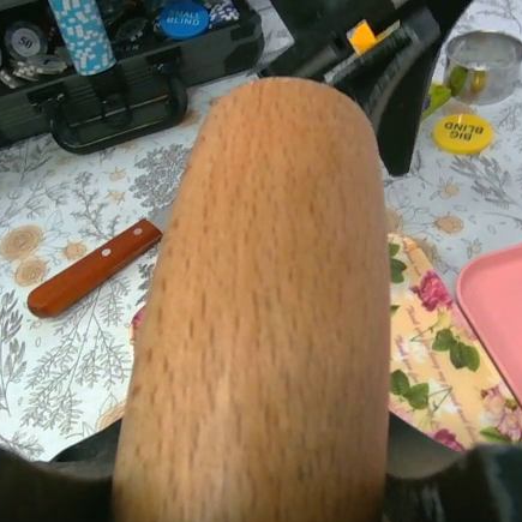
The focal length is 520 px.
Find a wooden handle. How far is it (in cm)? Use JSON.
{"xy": [81, 279], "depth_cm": 39.5}
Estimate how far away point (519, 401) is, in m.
0.30
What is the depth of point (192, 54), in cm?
52.6
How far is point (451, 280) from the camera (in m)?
0.37
